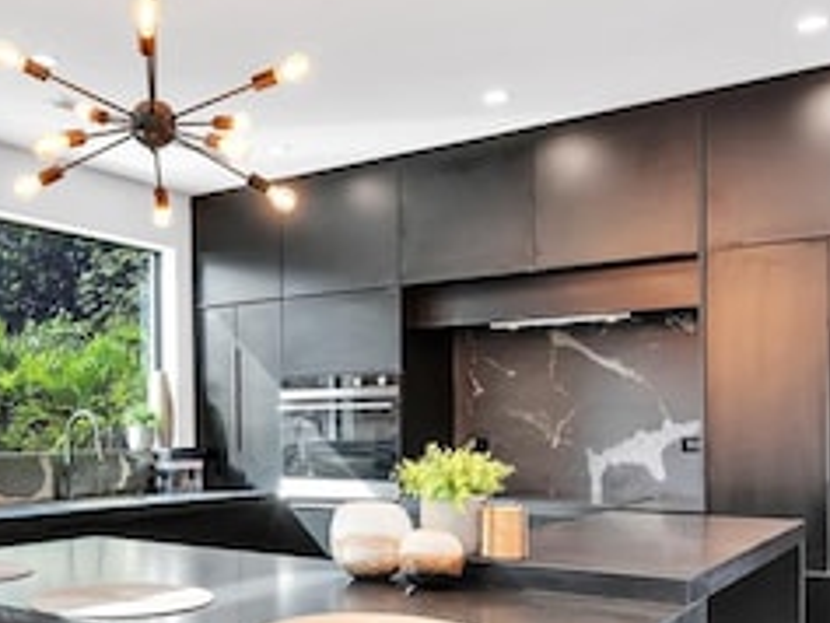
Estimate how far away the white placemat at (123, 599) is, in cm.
189.9
